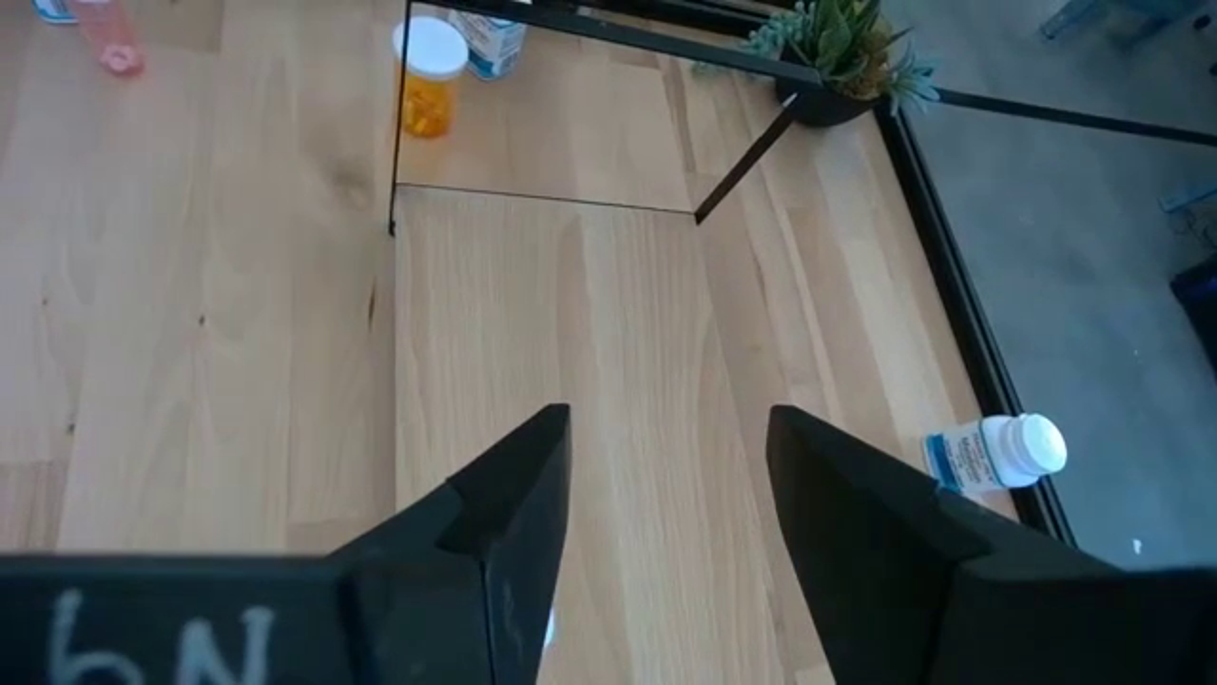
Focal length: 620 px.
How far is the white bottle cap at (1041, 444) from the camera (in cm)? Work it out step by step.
Actual span ≈ 3.9 cm
Opposite edges: (1039, 415), (1044, 473)
Span in the image = √((1044 - 1039)² + (473 - 415)²) = 58 px
Distance = focal length · actual span / span in the image = 620 · 3.9 / 58 = 41.7 cm
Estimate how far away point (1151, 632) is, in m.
0.040
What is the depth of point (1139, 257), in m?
2.329
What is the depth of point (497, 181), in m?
0.440
